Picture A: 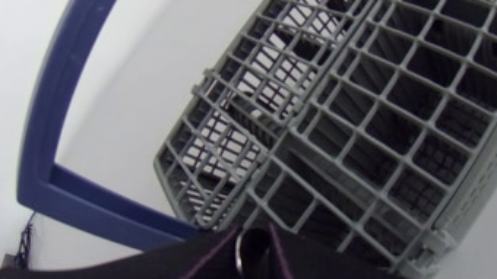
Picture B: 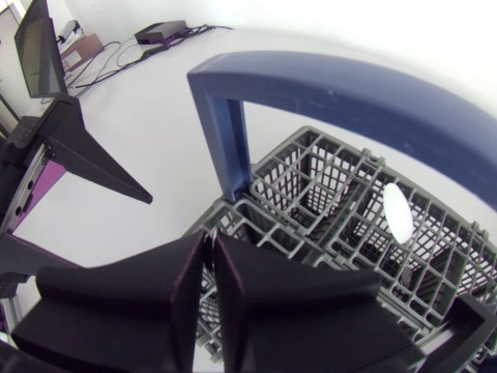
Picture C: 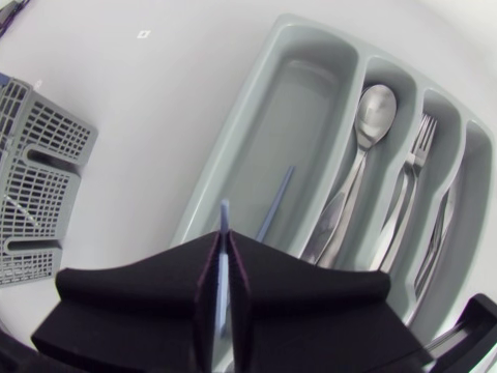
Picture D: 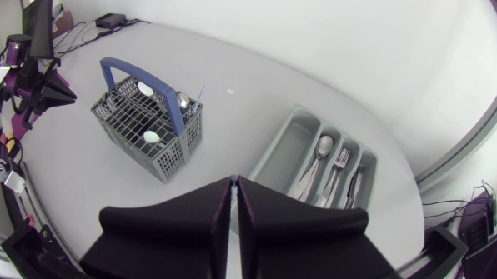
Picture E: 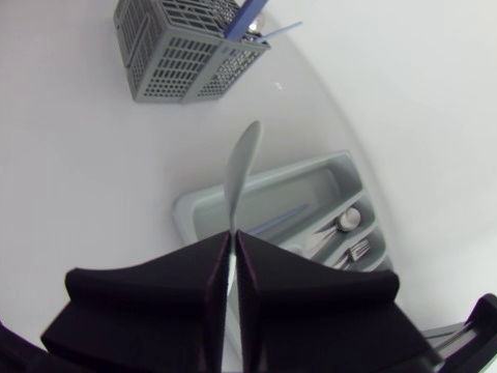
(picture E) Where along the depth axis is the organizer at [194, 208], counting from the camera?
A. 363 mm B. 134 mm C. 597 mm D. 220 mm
D.
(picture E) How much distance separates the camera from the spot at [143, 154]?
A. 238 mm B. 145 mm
A.
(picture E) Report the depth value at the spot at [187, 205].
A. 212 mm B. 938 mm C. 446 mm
A.
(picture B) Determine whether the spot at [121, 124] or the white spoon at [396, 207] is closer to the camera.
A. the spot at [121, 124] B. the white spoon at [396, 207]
B.
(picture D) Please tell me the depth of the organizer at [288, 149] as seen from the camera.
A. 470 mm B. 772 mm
A.
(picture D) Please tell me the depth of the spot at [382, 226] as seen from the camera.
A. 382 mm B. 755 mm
A.
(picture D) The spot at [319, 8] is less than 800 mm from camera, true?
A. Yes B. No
A.
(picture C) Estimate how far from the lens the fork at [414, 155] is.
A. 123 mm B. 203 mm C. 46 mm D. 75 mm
B.
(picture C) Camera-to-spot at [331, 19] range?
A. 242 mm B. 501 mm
A.
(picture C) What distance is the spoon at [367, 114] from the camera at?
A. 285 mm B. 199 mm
B.
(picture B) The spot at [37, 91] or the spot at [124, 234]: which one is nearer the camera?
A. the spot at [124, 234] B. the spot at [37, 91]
A.
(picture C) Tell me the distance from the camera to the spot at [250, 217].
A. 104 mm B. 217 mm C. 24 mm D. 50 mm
B.
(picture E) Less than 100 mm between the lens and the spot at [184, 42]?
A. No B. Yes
A.
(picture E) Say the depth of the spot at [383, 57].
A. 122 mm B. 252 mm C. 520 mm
C.
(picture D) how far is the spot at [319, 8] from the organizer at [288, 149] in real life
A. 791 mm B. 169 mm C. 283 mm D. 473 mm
D.
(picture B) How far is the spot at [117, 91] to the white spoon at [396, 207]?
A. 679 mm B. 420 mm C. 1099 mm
A.
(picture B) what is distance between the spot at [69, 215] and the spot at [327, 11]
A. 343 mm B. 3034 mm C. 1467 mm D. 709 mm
D.
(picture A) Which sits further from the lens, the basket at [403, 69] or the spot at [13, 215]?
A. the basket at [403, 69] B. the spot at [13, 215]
B.
